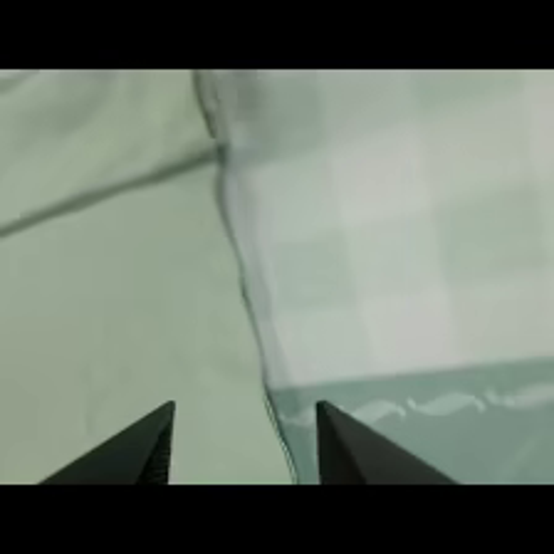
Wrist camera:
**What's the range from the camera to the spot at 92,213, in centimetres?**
It's roughly 34.7cm from the lens.

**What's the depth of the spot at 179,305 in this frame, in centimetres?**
33.1cm or so.

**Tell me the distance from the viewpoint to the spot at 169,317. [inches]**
Close to 13.3in.

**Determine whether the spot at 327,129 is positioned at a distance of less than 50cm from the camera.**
yes

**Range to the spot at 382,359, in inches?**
11.0in from the camera.

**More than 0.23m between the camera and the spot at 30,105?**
yes

